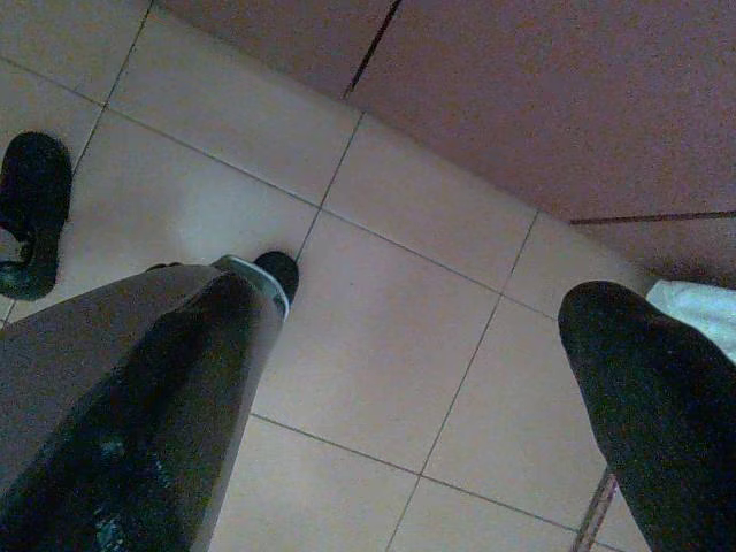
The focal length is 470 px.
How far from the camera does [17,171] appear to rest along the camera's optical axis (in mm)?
515

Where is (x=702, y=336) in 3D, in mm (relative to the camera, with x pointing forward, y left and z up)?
(72, -52, -10)

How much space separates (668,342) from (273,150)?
0.56 m

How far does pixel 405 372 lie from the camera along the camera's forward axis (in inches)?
25.85

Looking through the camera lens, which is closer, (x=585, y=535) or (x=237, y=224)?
(x=237, y=224)

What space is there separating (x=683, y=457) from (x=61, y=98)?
0.66 meters

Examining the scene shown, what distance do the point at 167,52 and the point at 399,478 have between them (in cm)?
64.0

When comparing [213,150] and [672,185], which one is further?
[213,150]

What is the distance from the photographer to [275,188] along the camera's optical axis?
591 mm

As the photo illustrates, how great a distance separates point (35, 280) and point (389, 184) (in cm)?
43.9

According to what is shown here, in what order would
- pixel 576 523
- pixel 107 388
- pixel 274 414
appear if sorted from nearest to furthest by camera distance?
pixel 107 388 < pixel 274 414 < pixel 576 523

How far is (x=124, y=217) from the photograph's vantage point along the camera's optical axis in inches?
22.13

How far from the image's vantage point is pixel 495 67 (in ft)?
1.19

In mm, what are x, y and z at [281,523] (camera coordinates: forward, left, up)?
(643, 122, -354)

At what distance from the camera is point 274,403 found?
0.62 m

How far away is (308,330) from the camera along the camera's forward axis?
2.040 ft

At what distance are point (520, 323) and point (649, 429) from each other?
25.41 inches

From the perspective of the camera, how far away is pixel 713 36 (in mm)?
246

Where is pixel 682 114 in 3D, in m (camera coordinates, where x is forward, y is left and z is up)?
(0.318, -0.217, 0.108)

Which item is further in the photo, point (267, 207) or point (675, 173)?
point (267, 207)

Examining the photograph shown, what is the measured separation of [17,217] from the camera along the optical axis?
51.5 centimetres

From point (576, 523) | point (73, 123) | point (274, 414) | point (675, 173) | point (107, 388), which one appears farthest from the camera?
point (576, 523)

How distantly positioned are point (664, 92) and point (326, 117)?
0.39 meters
